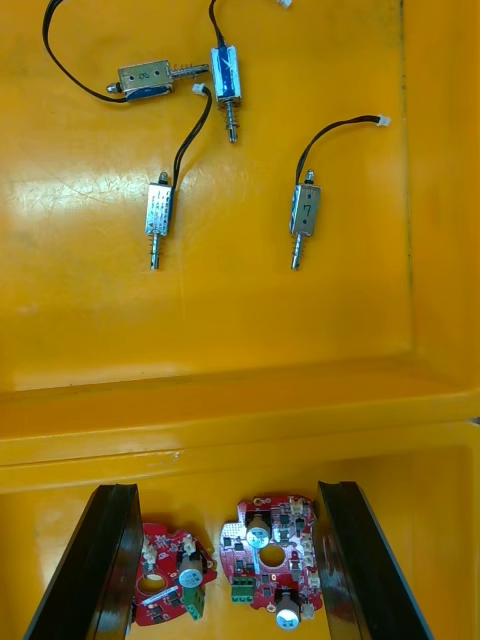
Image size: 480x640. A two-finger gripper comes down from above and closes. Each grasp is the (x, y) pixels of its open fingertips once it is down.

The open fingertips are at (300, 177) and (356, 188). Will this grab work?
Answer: No

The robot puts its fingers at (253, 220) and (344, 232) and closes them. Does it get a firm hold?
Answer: Yes

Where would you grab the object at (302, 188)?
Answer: [[270, 225], [327, 232]]

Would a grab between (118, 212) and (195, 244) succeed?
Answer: Yes

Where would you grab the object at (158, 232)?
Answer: [[130, 224], [187, 232]]

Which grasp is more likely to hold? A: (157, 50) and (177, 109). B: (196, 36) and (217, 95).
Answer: A

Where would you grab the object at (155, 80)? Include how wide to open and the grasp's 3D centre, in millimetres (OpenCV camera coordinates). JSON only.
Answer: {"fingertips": [[153, 51], [167, 114]], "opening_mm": 37, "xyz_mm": [-43, -137, 235]}

